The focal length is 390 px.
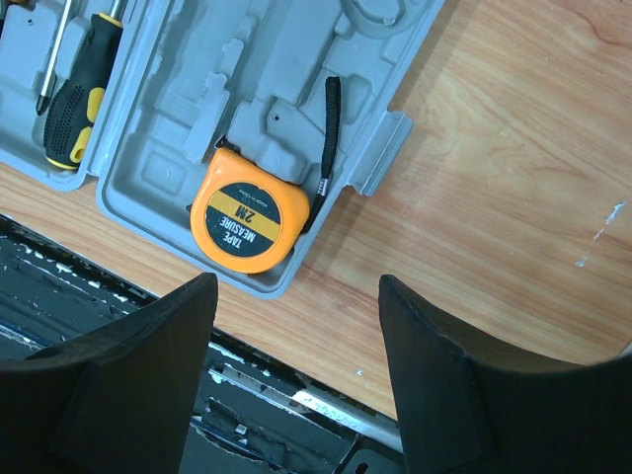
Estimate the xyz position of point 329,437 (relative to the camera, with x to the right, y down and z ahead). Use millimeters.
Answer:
(11, 141, 264)

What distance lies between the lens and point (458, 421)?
0.233 ft

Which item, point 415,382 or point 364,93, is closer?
point 415,382

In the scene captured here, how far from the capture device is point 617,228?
21.2cm

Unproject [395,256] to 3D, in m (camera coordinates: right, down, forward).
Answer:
(0.049, 0.013, 0.229)

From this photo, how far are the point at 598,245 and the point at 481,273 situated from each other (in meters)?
0.066

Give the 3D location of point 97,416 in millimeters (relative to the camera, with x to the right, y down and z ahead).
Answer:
(-38, 32, 68)

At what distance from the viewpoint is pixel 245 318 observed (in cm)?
24.8

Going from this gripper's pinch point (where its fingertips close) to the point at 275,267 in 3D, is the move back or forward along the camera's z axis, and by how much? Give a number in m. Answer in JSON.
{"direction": "forward", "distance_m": 0.072}

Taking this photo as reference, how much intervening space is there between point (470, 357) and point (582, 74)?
0.647 ft

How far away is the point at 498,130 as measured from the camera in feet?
0.679

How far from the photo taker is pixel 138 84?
7.77 inches

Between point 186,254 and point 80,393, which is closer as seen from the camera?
point 80,393

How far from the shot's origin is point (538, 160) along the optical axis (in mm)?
208

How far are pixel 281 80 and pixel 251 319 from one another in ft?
0.476

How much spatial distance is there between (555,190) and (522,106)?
0.050 meters

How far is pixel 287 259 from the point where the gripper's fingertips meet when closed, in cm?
7.1

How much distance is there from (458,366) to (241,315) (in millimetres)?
193

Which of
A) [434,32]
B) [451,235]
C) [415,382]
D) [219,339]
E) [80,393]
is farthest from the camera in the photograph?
[219,339]

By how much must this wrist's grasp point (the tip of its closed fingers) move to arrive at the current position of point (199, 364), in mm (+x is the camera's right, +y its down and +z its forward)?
(-31, 24, -21)

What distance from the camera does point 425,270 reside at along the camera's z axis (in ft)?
0.750

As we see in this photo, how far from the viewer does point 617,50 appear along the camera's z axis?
7.59 inches

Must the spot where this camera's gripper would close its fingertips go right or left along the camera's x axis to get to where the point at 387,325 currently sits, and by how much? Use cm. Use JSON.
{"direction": "right", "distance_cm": 3.3}

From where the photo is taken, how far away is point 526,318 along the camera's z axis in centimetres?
22.9

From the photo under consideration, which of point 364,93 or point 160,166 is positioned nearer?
point 364,93

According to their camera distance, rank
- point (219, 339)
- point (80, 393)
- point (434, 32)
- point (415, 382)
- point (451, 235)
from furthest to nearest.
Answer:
point (219, 339), point (451, 235), point (434, 32), point (415, 382), point (80, 393)

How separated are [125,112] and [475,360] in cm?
20.4
